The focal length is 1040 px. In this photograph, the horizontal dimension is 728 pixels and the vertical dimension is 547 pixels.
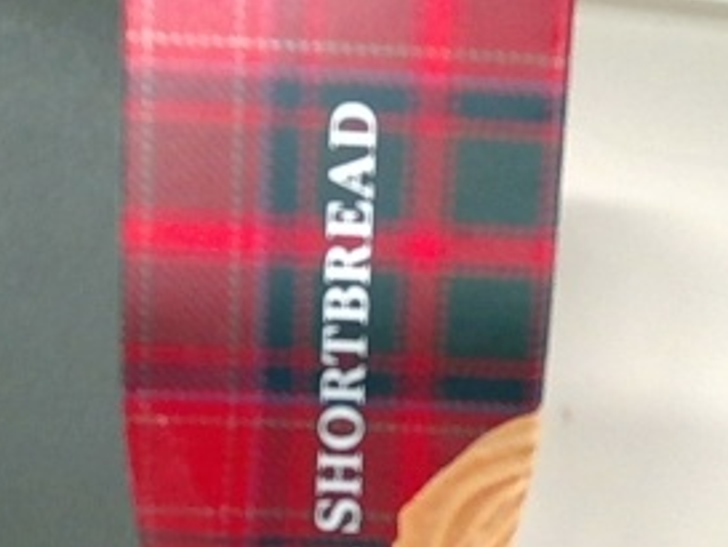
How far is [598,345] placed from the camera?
1.040 ft

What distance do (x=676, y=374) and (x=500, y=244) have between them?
0.798 ft

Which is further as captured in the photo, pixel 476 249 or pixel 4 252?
pixel 4 252

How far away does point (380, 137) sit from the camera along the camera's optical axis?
3.63 inches

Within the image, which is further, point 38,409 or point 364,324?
point 38,409

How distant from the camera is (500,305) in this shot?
9.4 cm

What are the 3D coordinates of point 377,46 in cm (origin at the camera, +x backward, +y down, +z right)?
(-9.2, -1.9, 0.1)

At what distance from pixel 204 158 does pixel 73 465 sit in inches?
9.49

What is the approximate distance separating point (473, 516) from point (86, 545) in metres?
0.25

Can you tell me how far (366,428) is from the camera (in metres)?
0.09

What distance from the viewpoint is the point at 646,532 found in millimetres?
318

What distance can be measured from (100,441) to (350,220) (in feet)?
0.79

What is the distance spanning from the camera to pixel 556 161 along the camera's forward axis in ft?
0.31

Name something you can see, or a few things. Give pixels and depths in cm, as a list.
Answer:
- red cookie box (348, 353): 9.3 cm

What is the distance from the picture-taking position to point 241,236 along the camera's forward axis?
92 millimetres

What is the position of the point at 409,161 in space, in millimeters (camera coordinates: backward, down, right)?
(-92, -10, 4)

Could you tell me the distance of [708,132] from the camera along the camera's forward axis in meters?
0.32
